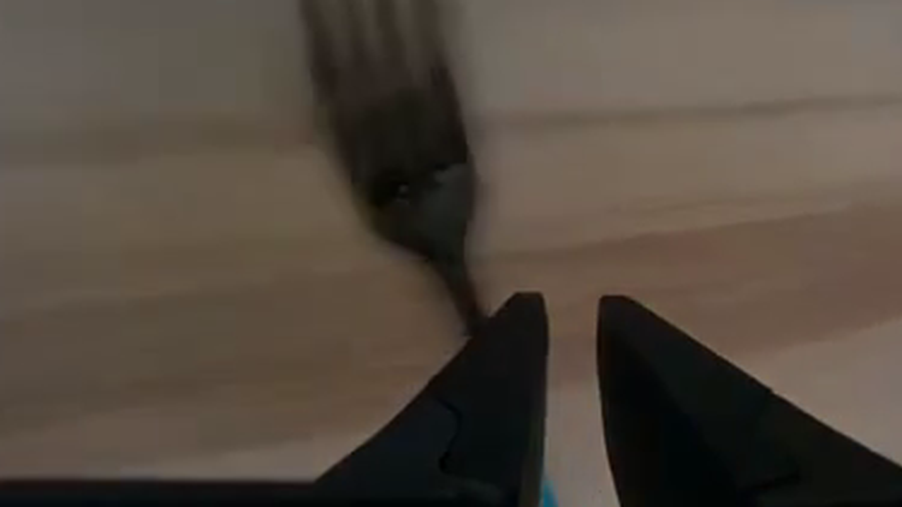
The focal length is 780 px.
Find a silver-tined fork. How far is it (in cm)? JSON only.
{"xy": [374, 15], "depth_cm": 12.5}
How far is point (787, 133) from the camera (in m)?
0.160
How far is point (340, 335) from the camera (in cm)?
13.0
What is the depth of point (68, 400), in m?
0.115
